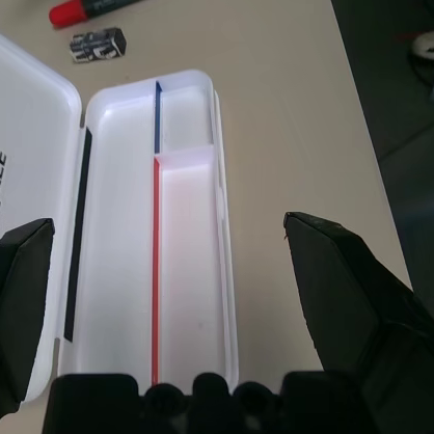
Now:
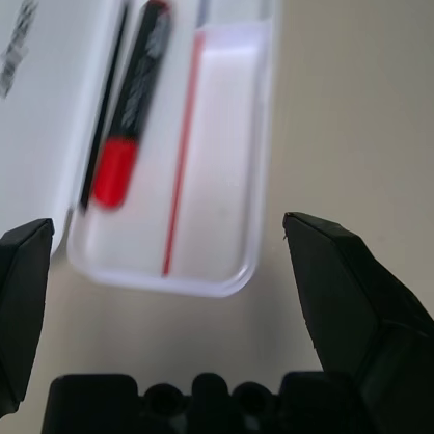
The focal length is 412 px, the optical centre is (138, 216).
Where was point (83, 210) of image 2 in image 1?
[69, 337]
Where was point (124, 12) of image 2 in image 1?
[88, 139]
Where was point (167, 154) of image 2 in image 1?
[142, 272]
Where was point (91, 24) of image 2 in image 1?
[60, 158]
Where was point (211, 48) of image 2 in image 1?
[169, 166]
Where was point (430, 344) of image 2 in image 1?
on the gripper
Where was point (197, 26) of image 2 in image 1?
[155, 148]
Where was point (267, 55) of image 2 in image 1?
[219, 170]
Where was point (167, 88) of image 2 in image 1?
[135, 209]
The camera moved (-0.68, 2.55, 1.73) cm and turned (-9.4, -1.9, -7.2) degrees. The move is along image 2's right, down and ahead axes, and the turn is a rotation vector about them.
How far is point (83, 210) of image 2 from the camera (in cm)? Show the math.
In image 1: (69, 337)
Lens distortion: small
With the camera's turn undone = (69, 337) rotated by (9.4, 1.9, 7.2) degrees = (75, 258)
Parallax in y = 258 − 210 = 48 px
Pixels from centre = 258 − 216 = 42 px
Depth = (focal length × move down − pixels from centre × move ahead) / parallax = (412 × 2.55 − 42 × 1.73) / 48 = (1050.6 − 72.66) / 48 = 977.94 / 48 = 20.4 cm
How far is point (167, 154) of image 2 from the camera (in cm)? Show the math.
In image 1: (142, 272)
Lens distortion: small
With the camera's turn undone = (142, 272) rotated by (9.4, 1.9, 7.2) degrees = (153, 205)
Parallax in y = 205 − 154 = 51 px
Pixels from centre = 205 − 216 = -11 px
Depth = (focal length × move down − pixels from centre × move ahead) / parallax = (412 × 2.55 − (-11) × 1.73) / 51 = (1050.6 − (-19.03)) / 51 = 1069.63 / 51 = 21.0 cm
